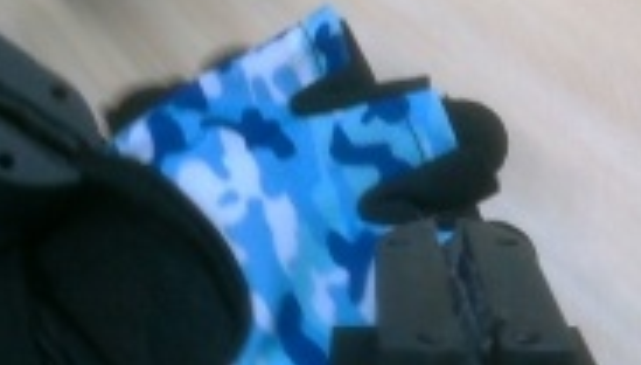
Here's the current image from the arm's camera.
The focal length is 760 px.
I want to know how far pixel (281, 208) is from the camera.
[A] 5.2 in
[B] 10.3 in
[A]
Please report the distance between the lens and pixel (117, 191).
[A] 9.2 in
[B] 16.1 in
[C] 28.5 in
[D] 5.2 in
[D]
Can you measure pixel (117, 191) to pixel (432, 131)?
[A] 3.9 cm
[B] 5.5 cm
[B]
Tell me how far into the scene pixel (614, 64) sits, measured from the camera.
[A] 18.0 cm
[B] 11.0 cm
[A]
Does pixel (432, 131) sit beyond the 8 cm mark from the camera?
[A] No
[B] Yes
[B]
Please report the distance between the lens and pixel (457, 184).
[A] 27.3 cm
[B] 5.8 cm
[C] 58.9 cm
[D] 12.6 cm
[D]
